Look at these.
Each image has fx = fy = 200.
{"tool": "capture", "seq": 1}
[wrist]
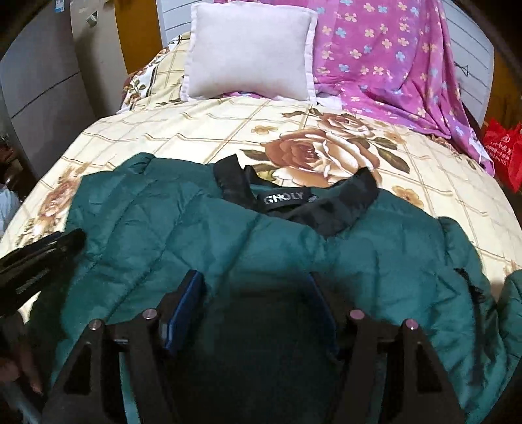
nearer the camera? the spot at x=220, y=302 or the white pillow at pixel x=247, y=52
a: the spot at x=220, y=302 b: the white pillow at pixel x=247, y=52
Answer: a
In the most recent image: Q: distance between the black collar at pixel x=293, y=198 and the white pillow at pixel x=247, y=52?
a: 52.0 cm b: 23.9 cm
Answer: a
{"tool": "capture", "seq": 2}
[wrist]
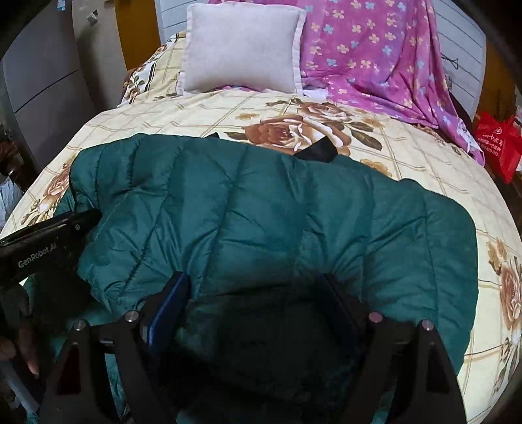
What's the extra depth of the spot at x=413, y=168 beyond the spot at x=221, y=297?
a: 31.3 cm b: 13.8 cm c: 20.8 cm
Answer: b
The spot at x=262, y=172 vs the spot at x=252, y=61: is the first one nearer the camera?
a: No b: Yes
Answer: b
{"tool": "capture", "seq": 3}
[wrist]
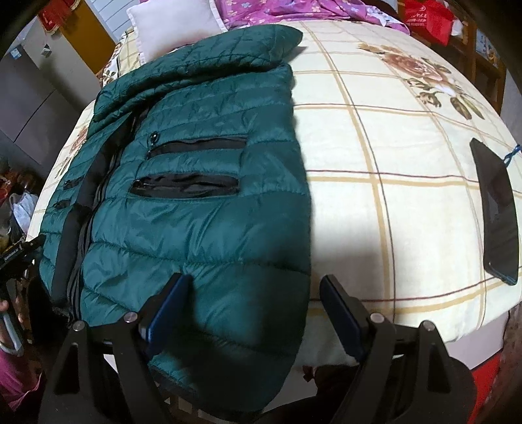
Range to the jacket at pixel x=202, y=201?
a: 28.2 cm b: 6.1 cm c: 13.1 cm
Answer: c
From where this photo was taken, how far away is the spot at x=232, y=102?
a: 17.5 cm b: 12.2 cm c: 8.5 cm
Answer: a
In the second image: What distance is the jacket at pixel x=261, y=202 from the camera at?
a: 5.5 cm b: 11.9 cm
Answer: b
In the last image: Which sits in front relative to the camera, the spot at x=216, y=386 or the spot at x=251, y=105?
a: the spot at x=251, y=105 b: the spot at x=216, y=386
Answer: b
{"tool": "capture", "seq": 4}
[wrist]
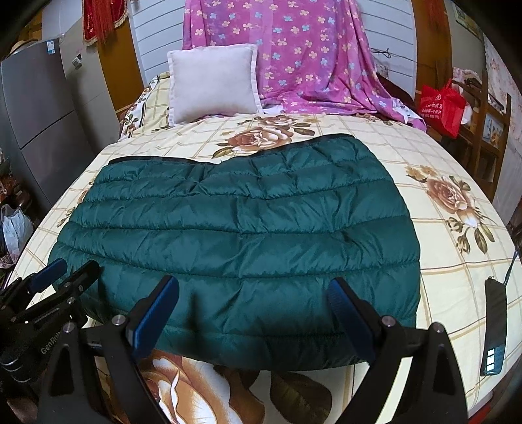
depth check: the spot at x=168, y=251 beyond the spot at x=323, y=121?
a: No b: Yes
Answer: a
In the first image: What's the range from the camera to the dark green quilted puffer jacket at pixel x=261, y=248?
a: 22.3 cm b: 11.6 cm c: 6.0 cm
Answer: b
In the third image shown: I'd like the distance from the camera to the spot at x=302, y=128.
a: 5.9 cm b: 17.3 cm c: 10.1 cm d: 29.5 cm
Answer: b
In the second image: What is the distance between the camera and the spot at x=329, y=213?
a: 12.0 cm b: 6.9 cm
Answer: a
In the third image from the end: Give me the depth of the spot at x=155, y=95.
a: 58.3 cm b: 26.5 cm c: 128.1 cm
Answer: a
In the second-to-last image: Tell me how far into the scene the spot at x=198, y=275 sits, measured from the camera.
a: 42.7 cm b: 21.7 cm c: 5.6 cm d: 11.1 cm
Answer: d
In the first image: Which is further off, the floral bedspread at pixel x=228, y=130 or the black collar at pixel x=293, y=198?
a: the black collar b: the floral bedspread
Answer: b
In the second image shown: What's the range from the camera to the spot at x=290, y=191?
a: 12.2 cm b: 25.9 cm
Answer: a
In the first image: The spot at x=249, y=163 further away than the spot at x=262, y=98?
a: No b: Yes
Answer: a
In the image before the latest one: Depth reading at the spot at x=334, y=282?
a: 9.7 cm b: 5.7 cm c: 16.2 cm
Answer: a
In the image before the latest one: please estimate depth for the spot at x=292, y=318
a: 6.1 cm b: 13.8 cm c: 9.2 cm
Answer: c
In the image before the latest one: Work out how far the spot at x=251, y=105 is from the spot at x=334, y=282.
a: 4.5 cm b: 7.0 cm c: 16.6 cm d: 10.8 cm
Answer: c
